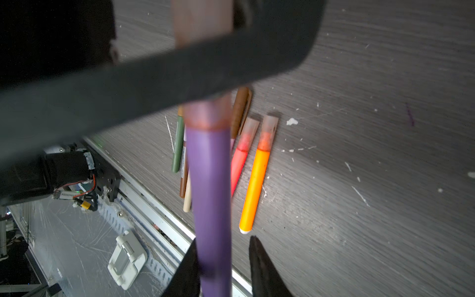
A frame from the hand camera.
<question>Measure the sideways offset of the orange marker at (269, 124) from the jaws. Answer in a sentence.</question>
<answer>It comes to 4.6 centimetres right.</answer>
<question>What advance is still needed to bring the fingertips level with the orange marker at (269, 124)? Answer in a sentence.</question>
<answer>That'd be 10.3 centimetres.</answer>
